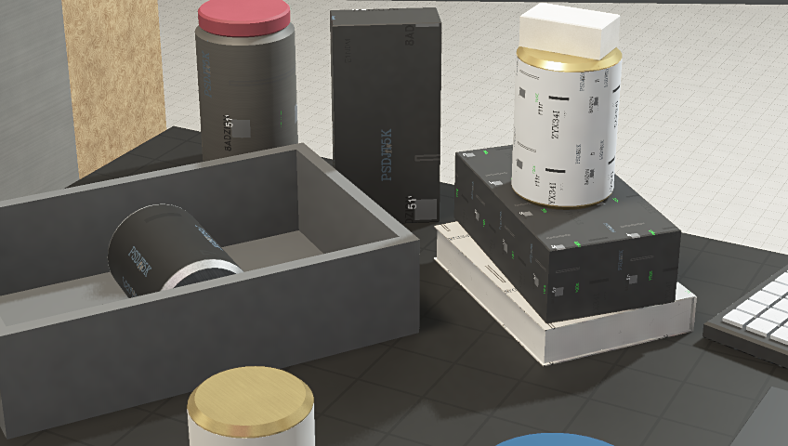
The image puts the box located at (388,107) at a depth of one hundred twenty-two centimetres.
The distance of the jar located at (245,76) from the can located at (565,128) is about thirty-five centimetres.
Measured point to point, the box located at (388,107) and the surface at (782,337) are thirty-six centimetres apart.
